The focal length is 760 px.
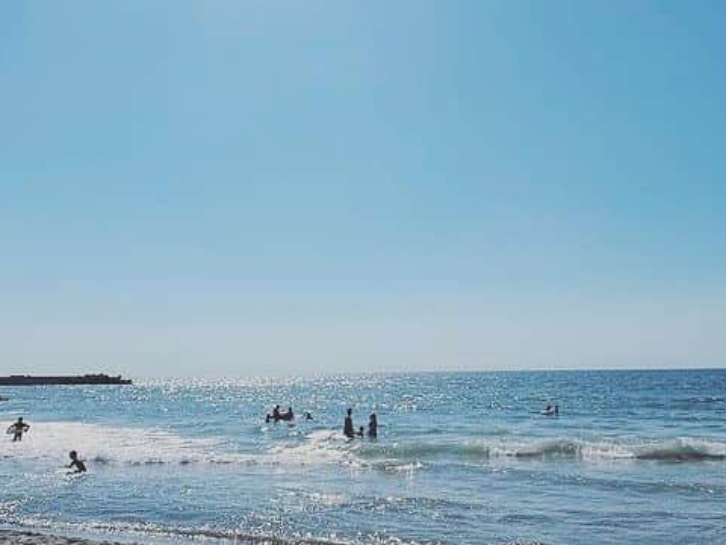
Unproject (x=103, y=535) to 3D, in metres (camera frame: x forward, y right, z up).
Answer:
(14.93, -4.82, -5.06)

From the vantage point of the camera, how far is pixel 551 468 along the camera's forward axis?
2477cm

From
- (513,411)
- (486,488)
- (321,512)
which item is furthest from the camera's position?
(513,411)

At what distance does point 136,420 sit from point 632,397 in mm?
44954

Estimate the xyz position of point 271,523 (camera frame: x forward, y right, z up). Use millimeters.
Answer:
(16132, -1821, -5338)

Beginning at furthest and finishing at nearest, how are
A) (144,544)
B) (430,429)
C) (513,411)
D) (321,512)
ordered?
(513,411)
(430,429)
(321,512)
(144,544)

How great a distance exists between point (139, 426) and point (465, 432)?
71.7 feet

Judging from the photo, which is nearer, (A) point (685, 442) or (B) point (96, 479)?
(B) point (96, 479)

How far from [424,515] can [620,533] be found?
446 centimetres

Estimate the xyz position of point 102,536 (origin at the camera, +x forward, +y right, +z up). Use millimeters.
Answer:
(14749, -4788, -5026)

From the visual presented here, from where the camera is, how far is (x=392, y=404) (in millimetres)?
78767

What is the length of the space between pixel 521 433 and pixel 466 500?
20220 mm

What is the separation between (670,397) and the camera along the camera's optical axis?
6853cm

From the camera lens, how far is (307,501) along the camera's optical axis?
18.7 meters

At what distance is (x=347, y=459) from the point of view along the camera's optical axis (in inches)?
1104

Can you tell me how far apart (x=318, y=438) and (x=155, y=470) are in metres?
12.6

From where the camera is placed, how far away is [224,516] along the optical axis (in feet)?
55.5

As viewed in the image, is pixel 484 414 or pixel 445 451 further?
pixel 484 414

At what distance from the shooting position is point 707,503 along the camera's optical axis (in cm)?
1746

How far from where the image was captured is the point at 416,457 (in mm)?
28508

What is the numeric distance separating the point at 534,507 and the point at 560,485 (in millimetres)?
3843

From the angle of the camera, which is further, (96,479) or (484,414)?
(484,414)

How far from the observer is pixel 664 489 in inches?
776
